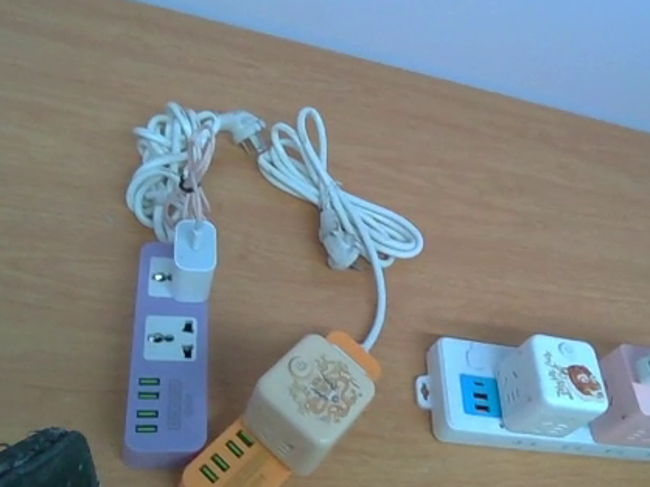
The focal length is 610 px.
To fit around the beige adapter, the fingers should spread 56 millimeters.
